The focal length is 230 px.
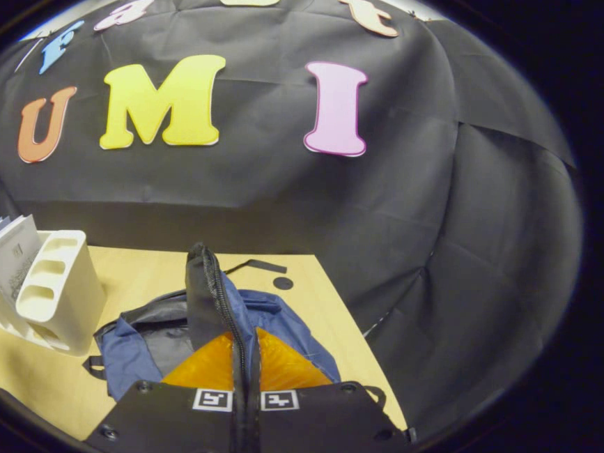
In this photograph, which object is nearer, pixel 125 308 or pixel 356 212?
pixel 125 308

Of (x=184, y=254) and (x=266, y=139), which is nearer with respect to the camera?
(x=266, y=139)

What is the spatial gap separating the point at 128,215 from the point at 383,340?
1082 mm

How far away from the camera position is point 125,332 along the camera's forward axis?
28.1 cm

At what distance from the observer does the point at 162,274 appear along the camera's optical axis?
1.719ft

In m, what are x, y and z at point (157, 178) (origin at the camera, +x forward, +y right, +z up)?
(0.514, -0.372, 0.158)

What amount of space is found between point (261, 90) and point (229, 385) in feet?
2.026

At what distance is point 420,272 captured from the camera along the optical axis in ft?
2.492

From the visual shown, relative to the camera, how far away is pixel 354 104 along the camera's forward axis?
51.3 centimetres

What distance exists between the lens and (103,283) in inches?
16.63

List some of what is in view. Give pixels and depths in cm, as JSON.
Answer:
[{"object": "blue schoolbag", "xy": [136, 339], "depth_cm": 28.3}, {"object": "bookshelf", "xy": [59, 291], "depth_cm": 19.0}]

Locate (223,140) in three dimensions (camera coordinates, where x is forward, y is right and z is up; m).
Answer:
(0.515, -0.181, 0.250)

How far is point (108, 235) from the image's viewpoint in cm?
54.5

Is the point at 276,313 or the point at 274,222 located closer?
the point at 276,313

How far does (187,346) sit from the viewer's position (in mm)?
318

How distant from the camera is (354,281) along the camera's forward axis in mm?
780

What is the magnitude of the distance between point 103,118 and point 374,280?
3.465 ft

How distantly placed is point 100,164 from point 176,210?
0.297 m
